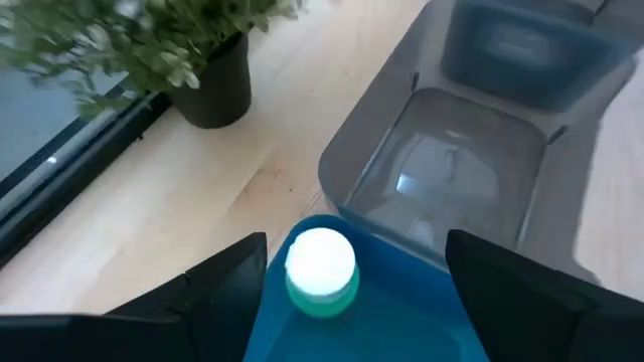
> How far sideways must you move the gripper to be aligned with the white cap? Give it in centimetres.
Left by 1.1 cm
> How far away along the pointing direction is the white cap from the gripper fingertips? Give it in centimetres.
About 0.9 cm
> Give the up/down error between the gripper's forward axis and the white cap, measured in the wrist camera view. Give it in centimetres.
Down by 1.5 cm
